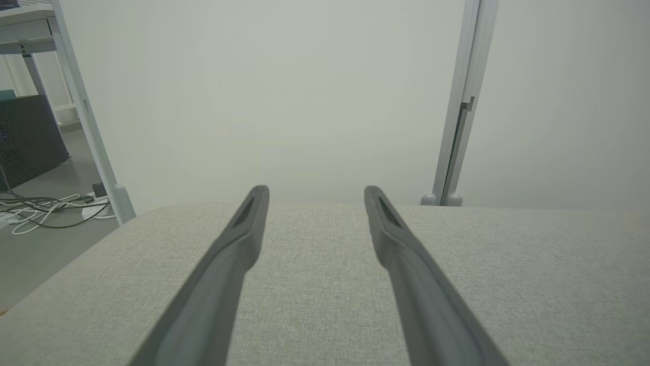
Operator: Guess how far point x=538, y=175 is from the lens.
Robot: Depth: 64.0 centimetres.
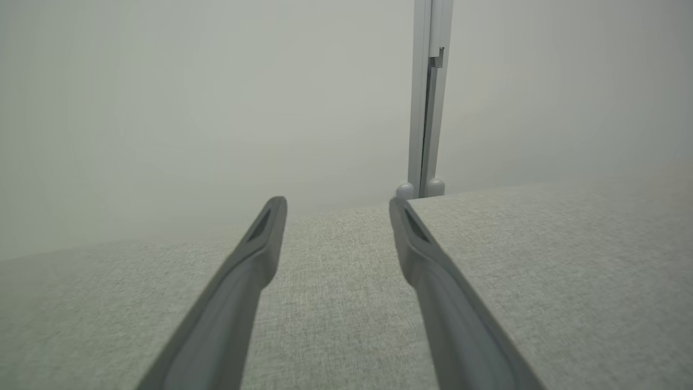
Operator: Guess how far point x=487, y=203 is from the lens.
Robot: Depth: 26.6 centimetres.
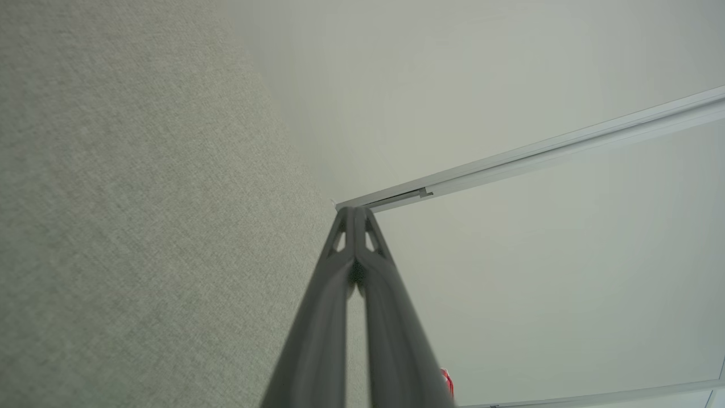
Operator: Guess how far point x=287, y=18 is from the lens.
Robot: Depth: 56.2 centimetres.
